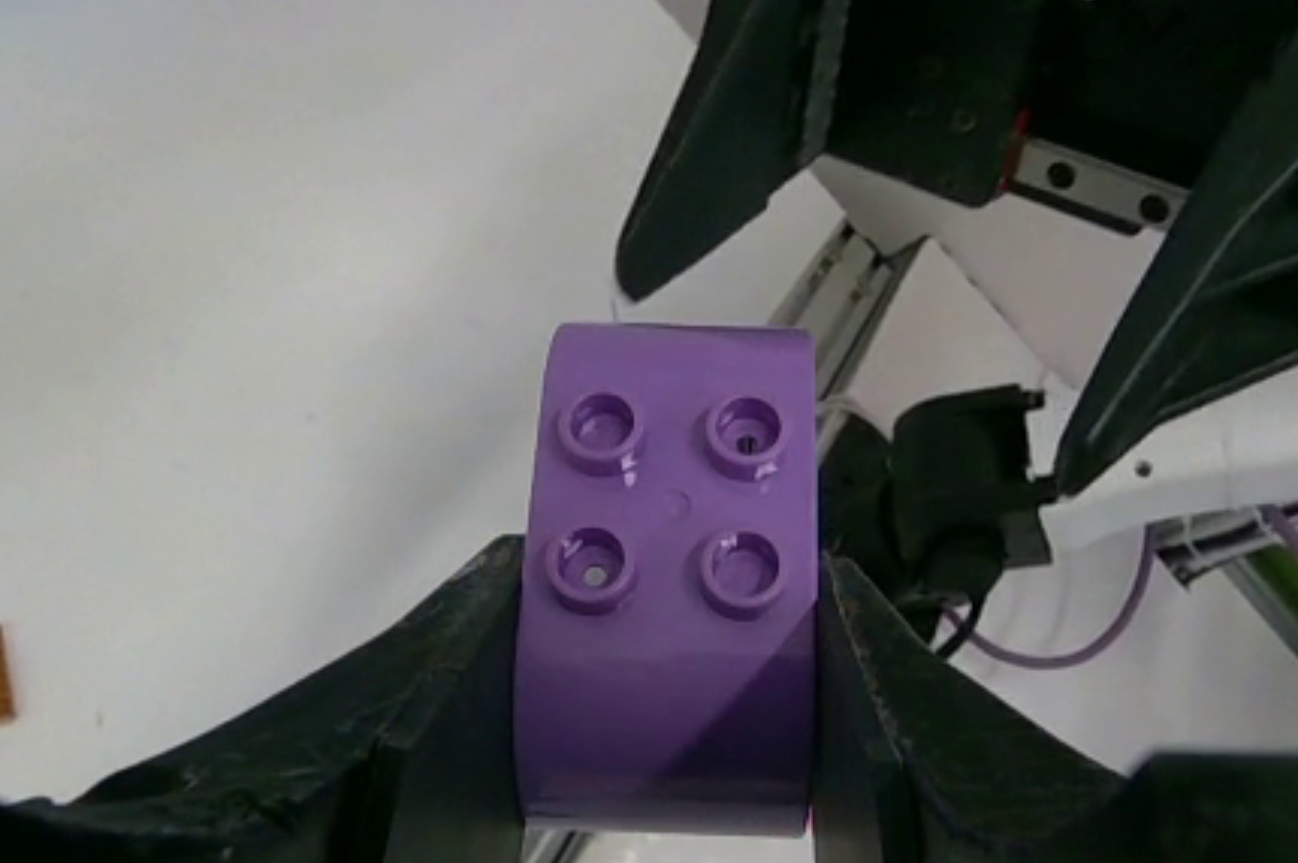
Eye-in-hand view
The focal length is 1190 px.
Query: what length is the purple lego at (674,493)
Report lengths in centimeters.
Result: It measures roughly 6 centimeters.
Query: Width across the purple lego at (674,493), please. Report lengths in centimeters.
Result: About 3 centimeters.
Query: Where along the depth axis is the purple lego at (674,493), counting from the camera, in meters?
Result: About 0.13 meters from the camera.
